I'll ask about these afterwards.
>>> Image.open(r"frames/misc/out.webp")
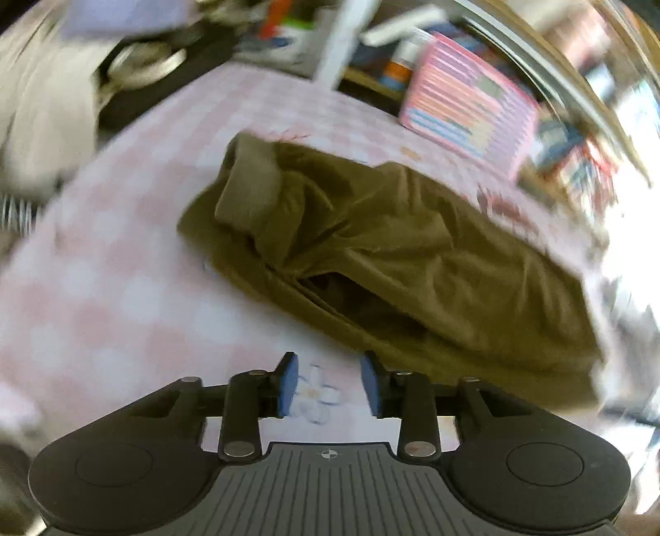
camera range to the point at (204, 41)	13.4in
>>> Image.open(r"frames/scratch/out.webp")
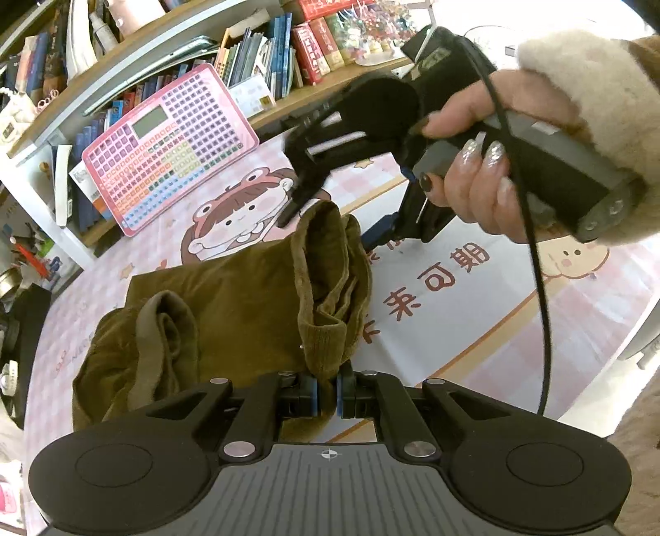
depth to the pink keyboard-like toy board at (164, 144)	18.3in
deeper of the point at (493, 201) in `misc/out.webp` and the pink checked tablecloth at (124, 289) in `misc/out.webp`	The point at (493, 201) in `misc/out.webp`
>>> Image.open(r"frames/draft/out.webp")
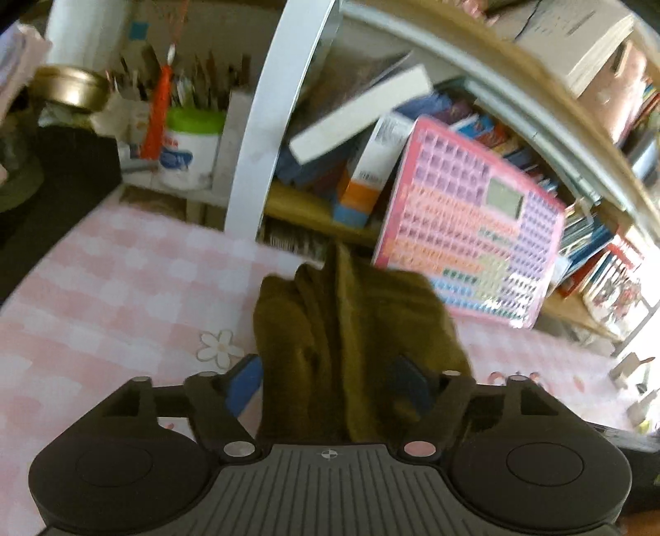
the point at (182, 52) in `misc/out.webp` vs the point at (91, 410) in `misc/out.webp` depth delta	7.4in
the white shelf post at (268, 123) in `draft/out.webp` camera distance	10.4in
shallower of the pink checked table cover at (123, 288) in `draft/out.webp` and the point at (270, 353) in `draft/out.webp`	The point at (270, 353) in `draft/out.webp`
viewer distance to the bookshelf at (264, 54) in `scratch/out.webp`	19.1in
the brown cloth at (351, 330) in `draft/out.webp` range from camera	8.0in
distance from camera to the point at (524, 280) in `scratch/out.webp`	8.1in
